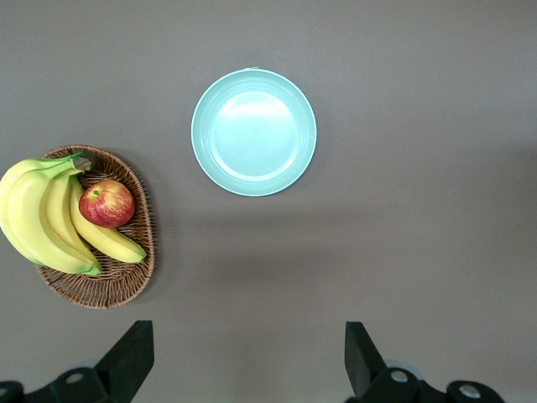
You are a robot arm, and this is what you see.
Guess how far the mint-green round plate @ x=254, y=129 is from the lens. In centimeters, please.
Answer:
52.8 cm.
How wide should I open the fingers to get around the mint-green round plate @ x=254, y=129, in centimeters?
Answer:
19.6 cm.
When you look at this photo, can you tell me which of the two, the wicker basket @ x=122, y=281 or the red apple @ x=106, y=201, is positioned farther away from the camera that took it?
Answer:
The wicker basket.
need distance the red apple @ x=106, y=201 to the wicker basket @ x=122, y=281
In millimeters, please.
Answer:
168 mm.
